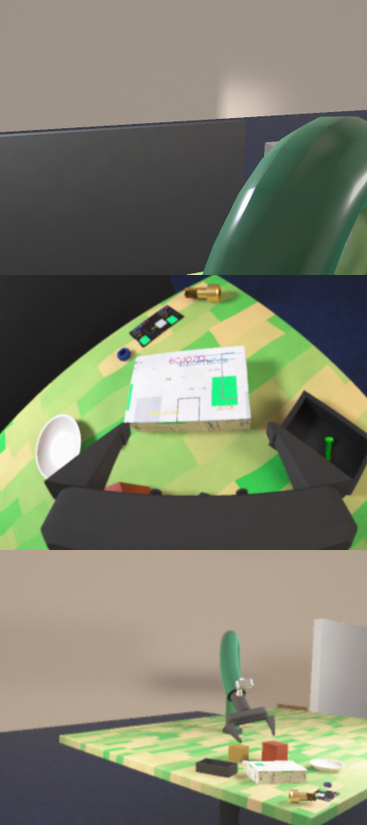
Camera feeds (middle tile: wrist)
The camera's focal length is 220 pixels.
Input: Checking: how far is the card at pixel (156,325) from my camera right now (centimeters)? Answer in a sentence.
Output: Looking through the camera, the card at pixel (156,325) is about 33.8 centimeters away.
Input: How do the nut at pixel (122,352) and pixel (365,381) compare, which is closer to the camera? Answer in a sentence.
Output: Of the nut at pixel (122,352) and pixel (365,381), the one in front from the camera's view is the nut at pixel (122,352).
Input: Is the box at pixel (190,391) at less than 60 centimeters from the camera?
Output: Yes
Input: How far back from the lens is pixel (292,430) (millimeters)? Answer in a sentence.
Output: Pixel (292,430) lies at roughly 221 millimeters from the camera.
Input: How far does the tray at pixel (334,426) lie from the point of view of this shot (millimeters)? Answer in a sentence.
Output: Looking through the camera, the tray at pixel (334,426) is about 202 millimeters away.
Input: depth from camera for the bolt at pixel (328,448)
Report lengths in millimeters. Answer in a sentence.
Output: Measured from the camera, the bolt at pixel (328,448) is 195 millimeters away.
